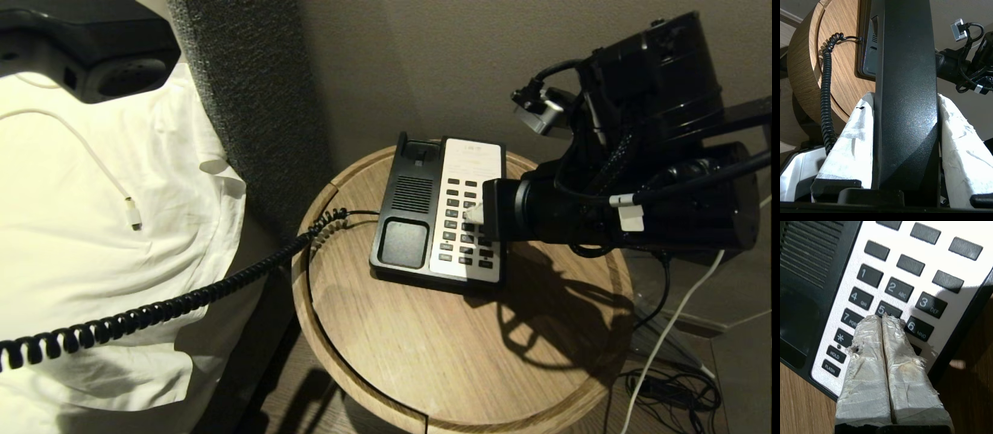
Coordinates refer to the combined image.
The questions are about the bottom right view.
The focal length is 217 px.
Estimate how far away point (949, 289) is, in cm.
10.8
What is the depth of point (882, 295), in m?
0.125
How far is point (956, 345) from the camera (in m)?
0.113
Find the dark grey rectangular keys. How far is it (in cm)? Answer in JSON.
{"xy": [899, 288], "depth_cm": 11.9}
